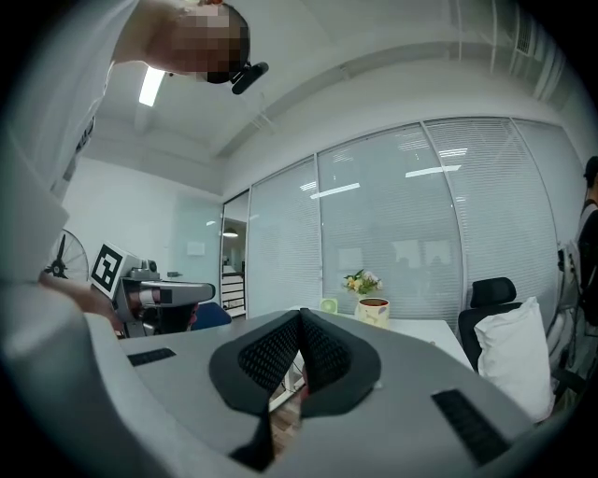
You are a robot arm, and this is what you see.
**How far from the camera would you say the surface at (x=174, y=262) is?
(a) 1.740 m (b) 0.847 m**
a

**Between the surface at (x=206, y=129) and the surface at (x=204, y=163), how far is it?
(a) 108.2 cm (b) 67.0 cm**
b

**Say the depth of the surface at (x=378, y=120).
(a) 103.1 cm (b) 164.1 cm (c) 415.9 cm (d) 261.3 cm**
a

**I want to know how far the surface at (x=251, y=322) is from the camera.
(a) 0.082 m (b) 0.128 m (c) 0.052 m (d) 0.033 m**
a

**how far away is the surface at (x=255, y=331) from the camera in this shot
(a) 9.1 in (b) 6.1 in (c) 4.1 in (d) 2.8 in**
d

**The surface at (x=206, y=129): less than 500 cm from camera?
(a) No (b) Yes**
b

